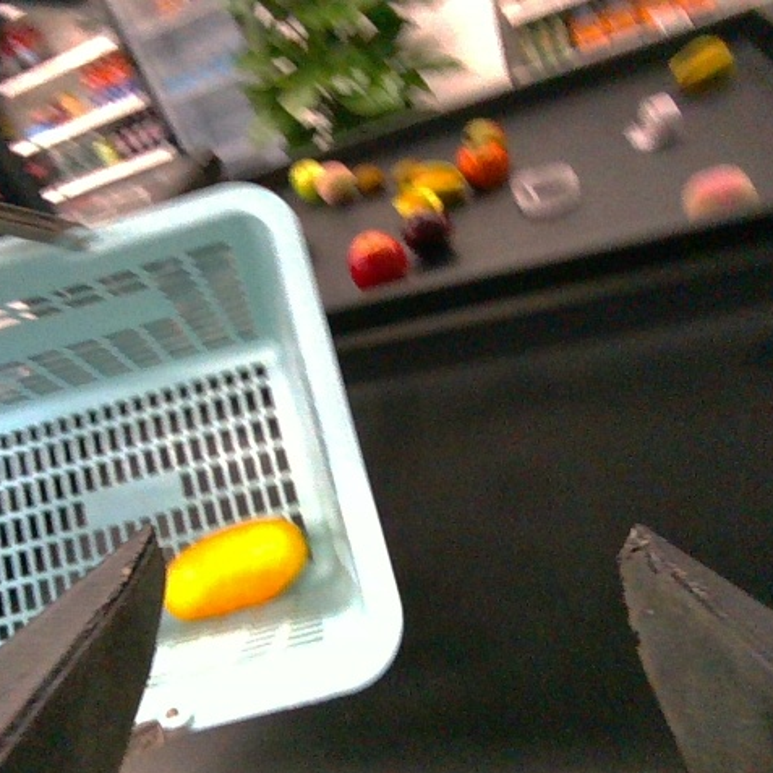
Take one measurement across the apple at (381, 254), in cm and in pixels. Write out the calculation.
Actual size: about 8.4 cm
Endpoints: (349, 264), (402, 249)
Apparent size = sqrt((402 - 349)^2 + (264 - 249)^2) = 55 px
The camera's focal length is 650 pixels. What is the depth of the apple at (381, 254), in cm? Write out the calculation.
Depth = focal length * actual size / apparent size = 650 * 8.4 / 55 = 99.3 cm
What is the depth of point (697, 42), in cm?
114.1
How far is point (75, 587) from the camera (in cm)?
8.1
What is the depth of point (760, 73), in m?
1.052
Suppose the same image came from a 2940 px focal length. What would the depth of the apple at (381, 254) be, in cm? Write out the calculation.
Depth = focal length * actual size / apparent size = 2940 * 8.4 / 55 = 449.0 cm
